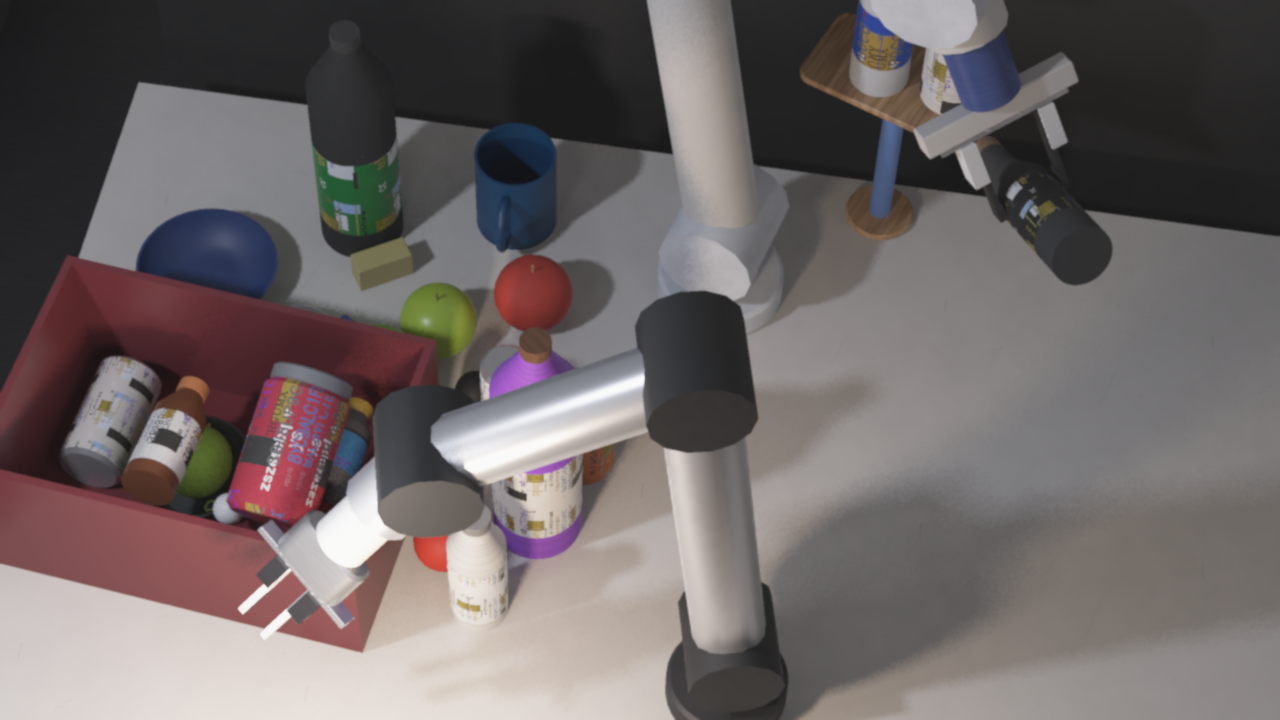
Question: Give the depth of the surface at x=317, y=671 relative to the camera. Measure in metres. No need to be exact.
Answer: 2.7 m.

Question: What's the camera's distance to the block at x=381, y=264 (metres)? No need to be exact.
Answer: 2.9 m.

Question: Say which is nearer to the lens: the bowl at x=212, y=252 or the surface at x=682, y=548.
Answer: The surface at x=682, y=548.

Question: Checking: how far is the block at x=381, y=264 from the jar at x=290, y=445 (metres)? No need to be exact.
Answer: 0.4 m.

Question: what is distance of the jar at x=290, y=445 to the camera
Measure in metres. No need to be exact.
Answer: 2.6 m.

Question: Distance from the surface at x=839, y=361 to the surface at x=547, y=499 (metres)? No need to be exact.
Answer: 0.4 m.

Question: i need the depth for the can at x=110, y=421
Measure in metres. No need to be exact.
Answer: 2.7 m.

